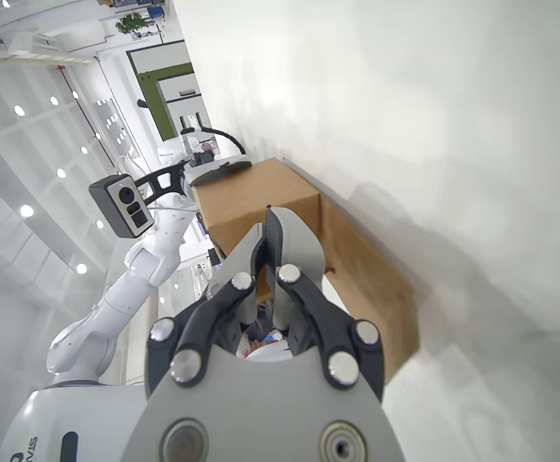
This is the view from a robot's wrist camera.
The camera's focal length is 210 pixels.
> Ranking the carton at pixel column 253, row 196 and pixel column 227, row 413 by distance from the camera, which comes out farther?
the carton at pixel column 253, row 196
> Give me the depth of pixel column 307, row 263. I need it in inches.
3.7 in
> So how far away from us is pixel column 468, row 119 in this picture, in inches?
2.1 in
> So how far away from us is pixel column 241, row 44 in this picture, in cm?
18.5 cm
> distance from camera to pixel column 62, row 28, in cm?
334.0 cm
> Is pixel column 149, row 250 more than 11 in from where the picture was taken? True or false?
true
